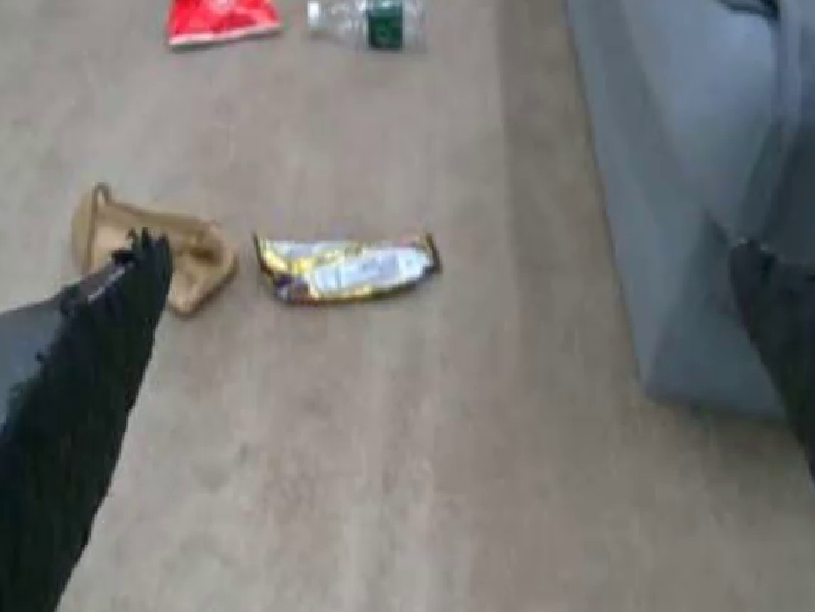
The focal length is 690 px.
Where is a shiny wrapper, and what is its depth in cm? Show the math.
Position in the image: (345, 267)
Opposite edges: (263, 271), (438, 268)
Size in the image = √((438 - 263)² + (271 - 268)²) = 175 px
Actual size ≈ 19.1 cm
Depth = focal length × actual size / size in the image = 690 × 19.1 / 175 = 75.3 cm
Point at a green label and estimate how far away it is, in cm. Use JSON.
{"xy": [386, 20], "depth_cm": 104.4}
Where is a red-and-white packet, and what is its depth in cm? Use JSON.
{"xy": [222, 6], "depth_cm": 103.7}
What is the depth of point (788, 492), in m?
0.640
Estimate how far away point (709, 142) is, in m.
0.517
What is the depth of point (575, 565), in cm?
57.6
